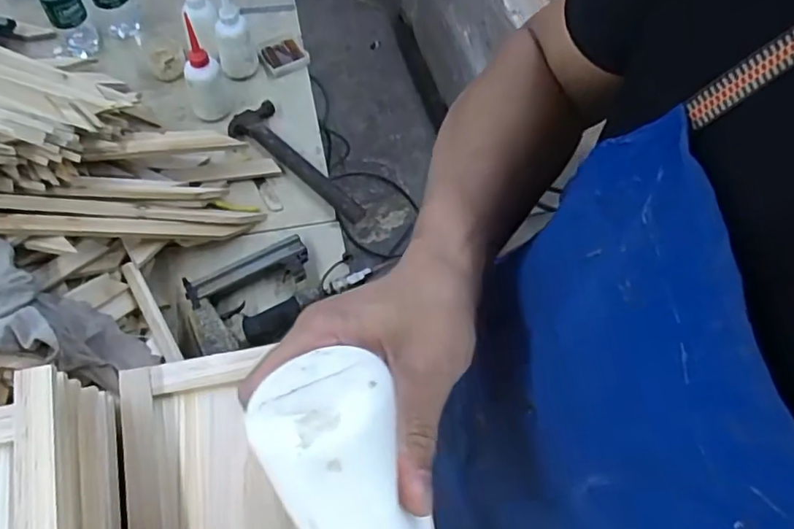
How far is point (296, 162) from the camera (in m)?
0.864
